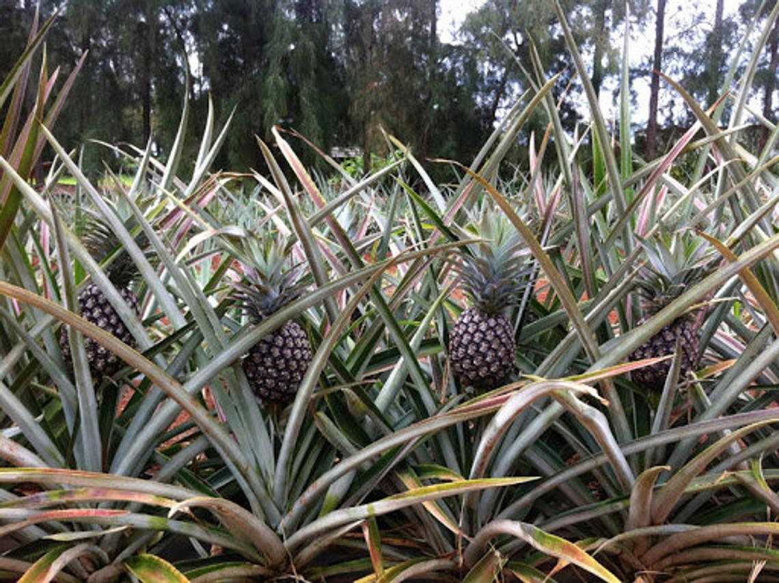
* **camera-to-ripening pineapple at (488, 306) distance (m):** 1.5
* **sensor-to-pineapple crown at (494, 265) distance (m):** 1.5
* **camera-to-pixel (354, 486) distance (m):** 1.5
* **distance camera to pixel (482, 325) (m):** 1.5
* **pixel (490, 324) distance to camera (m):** 1.5
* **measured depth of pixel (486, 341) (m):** 1.5
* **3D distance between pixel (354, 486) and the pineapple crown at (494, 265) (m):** 0.4
